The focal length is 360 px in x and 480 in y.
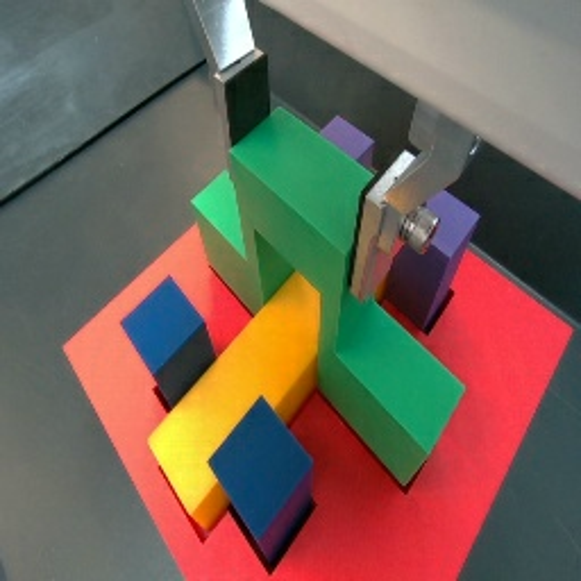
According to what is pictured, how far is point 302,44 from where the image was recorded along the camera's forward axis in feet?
1.221

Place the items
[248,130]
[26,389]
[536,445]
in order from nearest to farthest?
1. [248,130]
2. [536,445]
3. [26,389]

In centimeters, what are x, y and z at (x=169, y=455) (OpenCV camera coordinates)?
(-5.5, 5.9, 16.8)

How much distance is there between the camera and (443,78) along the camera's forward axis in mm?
67

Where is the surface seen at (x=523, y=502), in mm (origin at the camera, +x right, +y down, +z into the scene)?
(153, 102, 225)

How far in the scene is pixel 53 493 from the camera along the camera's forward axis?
241mm

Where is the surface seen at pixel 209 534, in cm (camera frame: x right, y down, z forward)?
(-3.8, 9.5, 18.2)

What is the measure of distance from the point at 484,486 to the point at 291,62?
1.160ft

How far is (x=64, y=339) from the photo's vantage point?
0.964ft

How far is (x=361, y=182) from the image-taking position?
137mm

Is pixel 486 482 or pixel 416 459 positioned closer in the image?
pixel 416 459

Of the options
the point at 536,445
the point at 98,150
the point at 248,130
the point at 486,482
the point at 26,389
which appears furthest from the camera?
the point at 98,150

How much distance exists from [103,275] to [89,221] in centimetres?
5.9

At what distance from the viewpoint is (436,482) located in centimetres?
18.2

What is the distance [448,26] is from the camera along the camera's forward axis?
6.3 centimetres

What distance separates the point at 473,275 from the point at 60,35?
17.74 inches

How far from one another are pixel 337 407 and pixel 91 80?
0.393 meters

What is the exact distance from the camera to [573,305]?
0.900 feet

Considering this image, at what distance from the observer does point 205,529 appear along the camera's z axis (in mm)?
179

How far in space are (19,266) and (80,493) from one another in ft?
0.612

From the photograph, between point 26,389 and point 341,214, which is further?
point 26,389

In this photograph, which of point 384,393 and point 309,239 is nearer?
point 309,239
